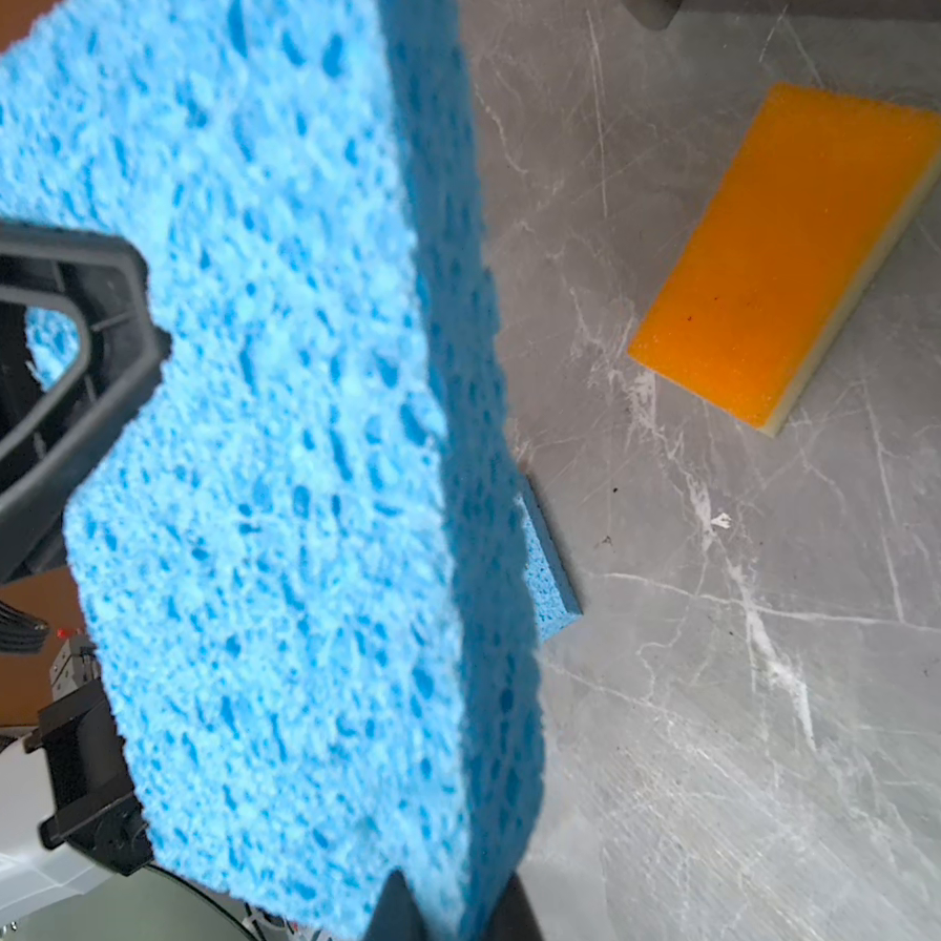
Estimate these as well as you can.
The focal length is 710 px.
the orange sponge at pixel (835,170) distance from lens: 26.3 centimeters
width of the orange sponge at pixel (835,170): 7.0 centimeters
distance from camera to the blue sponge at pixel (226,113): 7.6 centimeters
